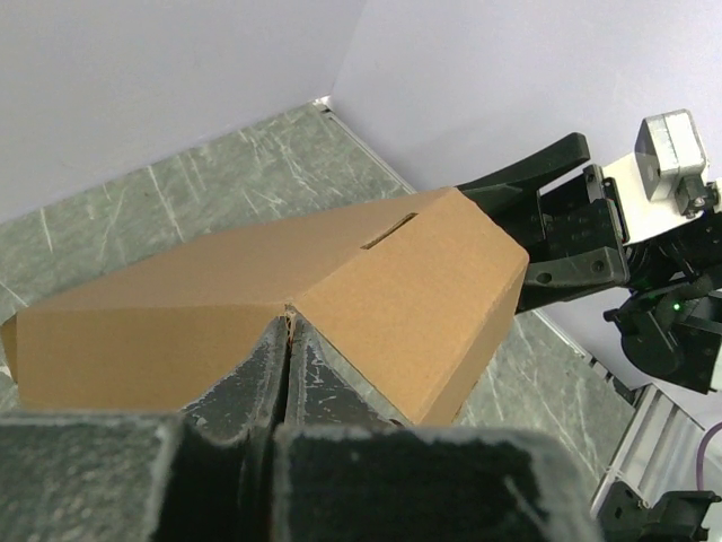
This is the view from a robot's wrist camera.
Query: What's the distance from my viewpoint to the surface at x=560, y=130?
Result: about 67.8 centimetres
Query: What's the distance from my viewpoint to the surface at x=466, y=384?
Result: about 22.4 centimetres
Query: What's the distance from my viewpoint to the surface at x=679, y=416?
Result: about 76.2 centimetres
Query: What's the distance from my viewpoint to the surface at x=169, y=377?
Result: about 20.9 centimetres
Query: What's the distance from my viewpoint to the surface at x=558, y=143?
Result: about 36.2 centimetres
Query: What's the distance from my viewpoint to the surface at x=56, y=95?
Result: about 47.3 centimetres
